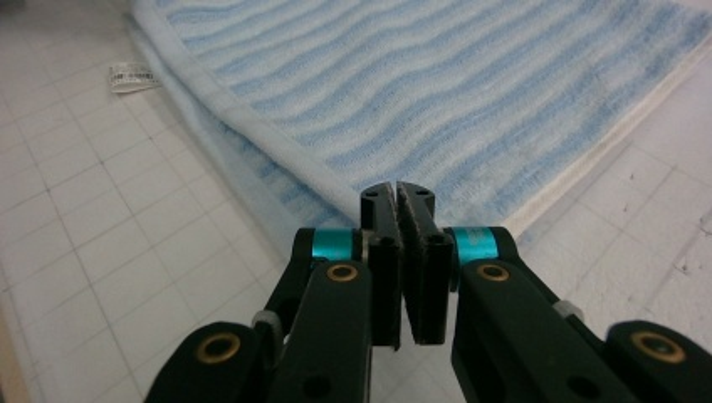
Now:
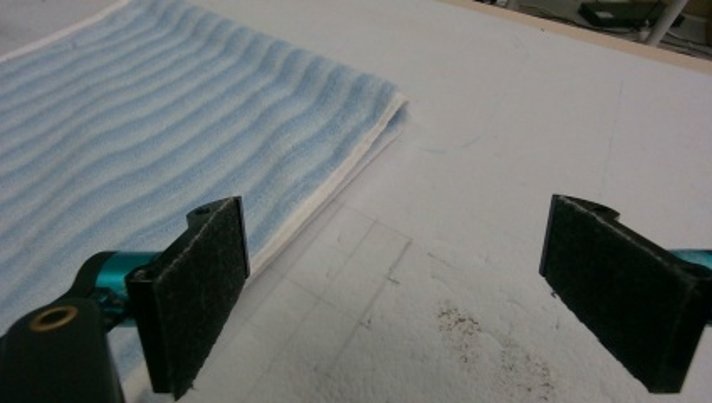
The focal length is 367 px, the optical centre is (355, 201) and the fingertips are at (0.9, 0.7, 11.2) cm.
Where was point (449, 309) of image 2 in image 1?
out of view
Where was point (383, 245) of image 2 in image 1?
[689, 194]
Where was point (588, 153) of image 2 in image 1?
out of view
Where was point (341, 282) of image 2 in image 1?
[644, 221]
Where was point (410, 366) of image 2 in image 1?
out of view
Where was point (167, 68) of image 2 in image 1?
out of view
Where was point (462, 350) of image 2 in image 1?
out of view
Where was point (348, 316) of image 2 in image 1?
[659, 256]
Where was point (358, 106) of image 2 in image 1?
[667, 30]
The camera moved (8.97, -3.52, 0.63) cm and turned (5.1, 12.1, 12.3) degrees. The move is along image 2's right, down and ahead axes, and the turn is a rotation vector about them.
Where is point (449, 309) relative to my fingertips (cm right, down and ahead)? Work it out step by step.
Match in image 1: out of view, so can't triangulate
Estimated depth ≈ 15.2 cm
Right of the camera = (x − centre x) × depth ÷ focal length = (449 − 355) × 15.2 ÷ 367 = 3.9 cm
Down from the camera = (y − centre y) × depth ÷ focal length = (309 − 201) × 15.2 ÷ 367 = 4.5 cm
Offset = (right, down, depth) − fingertips = (3.9, 4.5, 15.2) − (0.9, 0.7, 11.2) = (3.0, 3.8, 4.0) cm
Between the fingers? no
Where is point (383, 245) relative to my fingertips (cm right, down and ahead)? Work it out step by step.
Match in image 1: (689, 194)
Lens distortion: small
With the camera's turn undone = (689, 194) rotated by (-5.1, -12.1, -12.3) degrees = (564, 172)
Parallax in x = 564 − 383 = 181 px
Pixels from centre = 564 − 355 = 209 px
Depth = (focal length × move right − pixels from centre × move ahead) ÷ parallax = (367 × 8.97 − 209 × 0.63) ÷ 181 = (3291.99 − 131.67) ÷ 181 = 3160.32 ÷ 181 = 17.5 cm
Right of the camera = (x − centre x) × depth ÷ focal length = (383 − 355) × 17.5 ÷ 367 = 1.3 cm
Down from the camera = (y − centre y) × depth ÷ focal length = (245 − 201) × 17.5 ÷ 367 = 2.1 cm
Offset = (right, down, depth) − fingertips = (1.3, 2.1, 17.5) − (0.9, 0.7, 11.2) = (0.4, 1.4, 6.3) cm
Between the fingers? no
